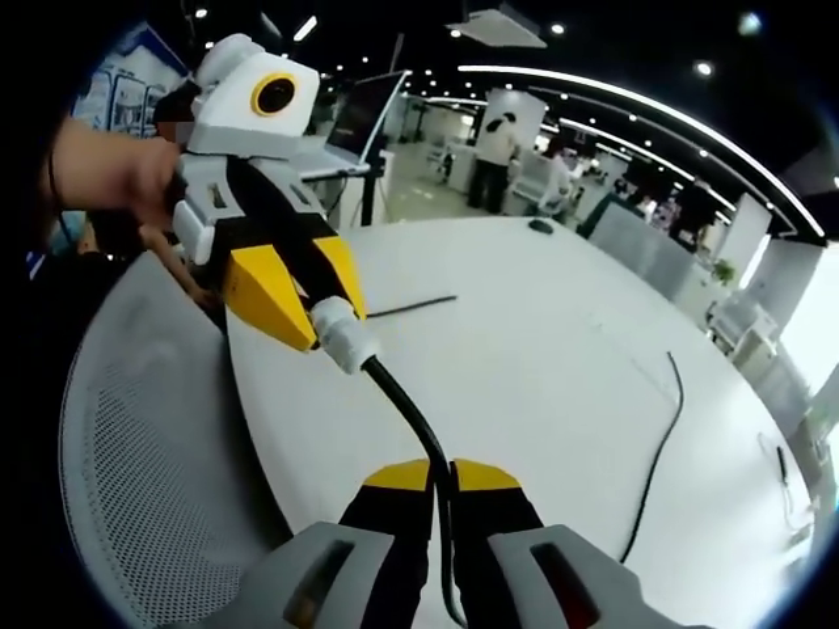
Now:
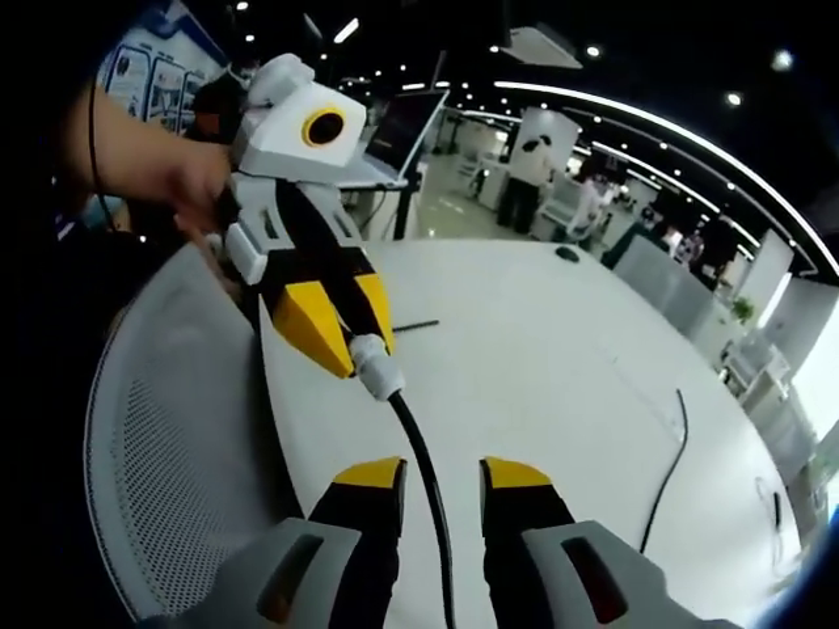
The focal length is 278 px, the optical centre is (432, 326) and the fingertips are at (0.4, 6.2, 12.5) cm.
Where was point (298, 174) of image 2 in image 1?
[249, 149]
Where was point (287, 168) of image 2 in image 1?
[237, 142]
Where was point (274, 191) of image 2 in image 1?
[225, 168]
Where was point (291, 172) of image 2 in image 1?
[242, 146]
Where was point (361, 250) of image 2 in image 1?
[320, 215]
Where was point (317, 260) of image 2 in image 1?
[271, 226]
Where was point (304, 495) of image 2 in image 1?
[289, 503]
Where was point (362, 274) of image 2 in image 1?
[322, 237]
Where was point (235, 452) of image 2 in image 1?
[213, 465]
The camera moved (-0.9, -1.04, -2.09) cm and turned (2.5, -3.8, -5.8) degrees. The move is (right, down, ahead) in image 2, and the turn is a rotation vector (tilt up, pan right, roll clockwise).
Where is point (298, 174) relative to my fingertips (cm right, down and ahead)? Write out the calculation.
In image 1: (249, 149)
Lens distortion: too large to triangulate
Depth ~ 14.5 cm
Right of the camera ~ -8.6 cm
Down from the camera ~ -9.8 cm
Offset = (right, down, depth) - fingertips = (-8.6, -9.8, 14.5) - (0.4, 6.2, 12.5) = (-9.0, -16.0, 2.0) cm
Between the fingers? no
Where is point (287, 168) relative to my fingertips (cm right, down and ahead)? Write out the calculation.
In image 1: (237, 142)
Lens distortion: too large to triangulate
Depth ~ 13.5 cm
Right of the camera ~ -9.0 cm
Down from the camera ~ -9.8 cm
Offset = (right, down, depth) - fingertips = (-9.0, -9.8, 13.5) - (0.4, 6.2, 12.5) = (-9.4, -16.0, 1.0) cm
Between the fingers? no
